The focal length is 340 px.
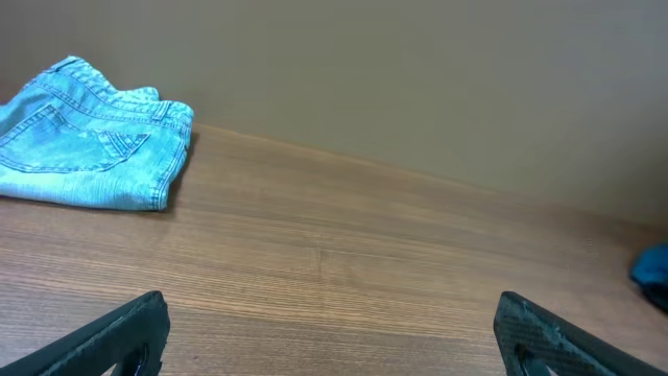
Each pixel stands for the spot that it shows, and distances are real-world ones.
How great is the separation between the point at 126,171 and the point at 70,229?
0.269 ft

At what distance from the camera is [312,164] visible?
57.5 cm

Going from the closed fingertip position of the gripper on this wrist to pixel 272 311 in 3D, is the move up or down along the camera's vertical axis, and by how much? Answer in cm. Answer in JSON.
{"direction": "down", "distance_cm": 7.5}

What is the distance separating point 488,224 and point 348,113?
0.307m

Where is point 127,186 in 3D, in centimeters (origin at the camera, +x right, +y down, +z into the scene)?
(-21.2, -0.2, 34.4)

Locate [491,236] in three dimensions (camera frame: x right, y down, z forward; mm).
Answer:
(249, 76, 537)

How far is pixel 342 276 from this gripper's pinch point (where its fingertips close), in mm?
275

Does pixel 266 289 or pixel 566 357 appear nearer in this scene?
pixel 566 357

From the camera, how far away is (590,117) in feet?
2.093

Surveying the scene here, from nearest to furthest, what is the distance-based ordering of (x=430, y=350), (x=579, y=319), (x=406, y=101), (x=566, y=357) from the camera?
(x=566, y=357)
(x=430, y=350)
(x=579, y=319)
(x=406, y=101)

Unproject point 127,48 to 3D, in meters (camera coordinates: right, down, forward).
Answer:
(-0.317, -0.215, 0.513)

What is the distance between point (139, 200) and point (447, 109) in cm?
50.6

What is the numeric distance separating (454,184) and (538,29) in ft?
0.974

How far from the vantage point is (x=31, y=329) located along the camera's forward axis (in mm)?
231

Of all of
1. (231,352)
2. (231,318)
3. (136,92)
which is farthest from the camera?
(136,92)

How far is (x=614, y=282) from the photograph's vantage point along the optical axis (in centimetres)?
52.3

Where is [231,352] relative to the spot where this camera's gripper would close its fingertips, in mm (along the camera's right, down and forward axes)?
(-78, 91, 162)

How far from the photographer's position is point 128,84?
0.543 m

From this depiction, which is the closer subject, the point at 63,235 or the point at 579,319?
the point at 63,235

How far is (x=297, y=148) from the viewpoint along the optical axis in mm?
609

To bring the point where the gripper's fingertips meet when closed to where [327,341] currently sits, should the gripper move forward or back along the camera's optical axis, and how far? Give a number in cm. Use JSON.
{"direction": "forward", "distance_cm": 19.5}

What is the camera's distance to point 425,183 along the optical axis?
2.103ft

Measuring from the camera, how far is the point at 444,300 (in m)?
0.377

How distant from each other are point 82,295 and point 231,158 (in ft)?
0.937

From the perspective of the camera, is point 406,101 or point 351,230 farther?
point 406,101

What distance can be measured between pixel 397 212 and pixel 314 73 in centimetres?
26.2

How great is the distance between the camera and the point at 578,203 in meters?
0.755
